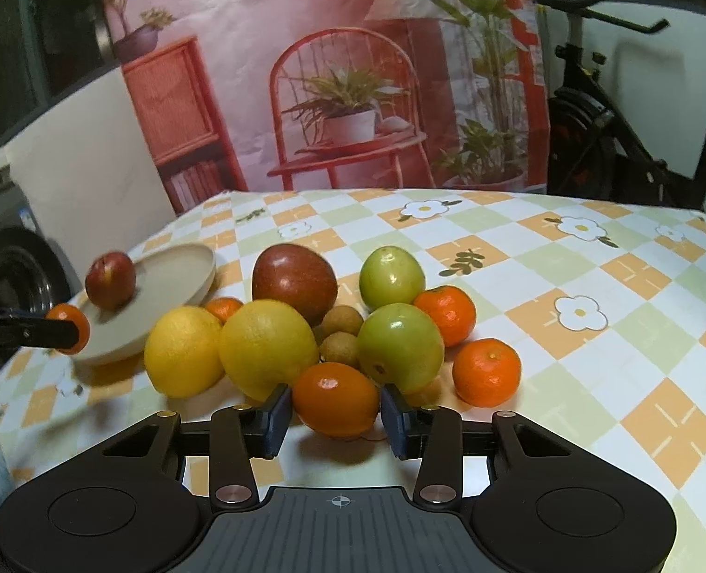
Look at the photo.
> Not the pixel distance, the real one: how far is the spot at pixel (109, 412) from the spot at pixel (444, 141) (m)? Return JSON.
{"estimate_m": 1.043}
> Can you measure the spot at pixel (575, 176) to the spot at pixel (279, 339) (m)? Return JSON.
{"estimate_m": 1.317}
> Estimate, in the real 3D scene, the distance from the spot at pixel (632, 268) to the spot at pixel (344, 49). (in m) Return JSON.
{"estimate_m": 0.844}
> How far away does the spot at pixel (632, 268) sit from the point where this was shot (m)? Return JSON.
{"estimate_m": 0.230}
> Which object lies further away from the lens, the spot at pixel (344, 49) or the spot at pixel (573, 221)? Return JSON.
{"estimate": "spot at pixel (344, 49)"}
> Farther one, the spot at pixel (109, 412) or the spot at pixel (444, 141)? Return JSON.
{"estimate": "spot at pixel (444, 141)"}
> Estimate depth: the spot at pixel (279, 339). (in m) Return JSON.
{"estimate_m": 0.179}
